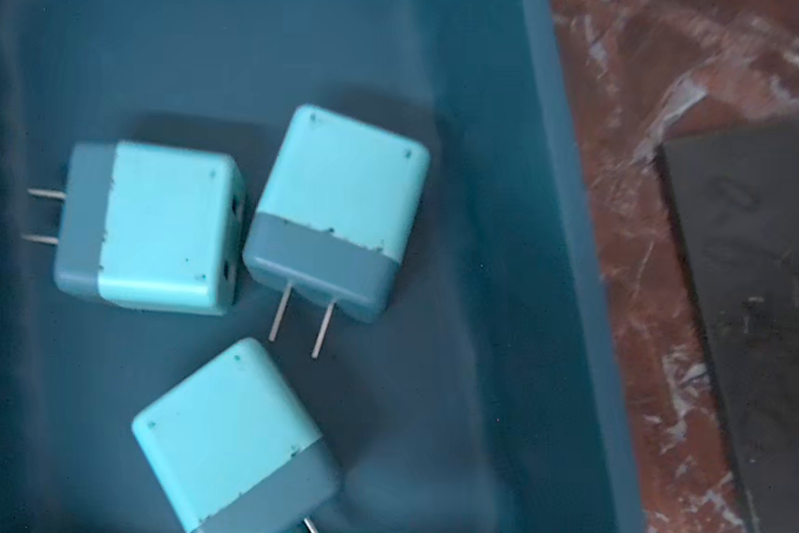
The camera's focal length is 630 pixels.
Would lifting the teal plug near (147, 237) straight up in the picture leave it on the right side of the image? Answer: no
Viewed in portrait after a clockwise quarter-turn, does the teal plug lie toward the top or bottom? Answer: top
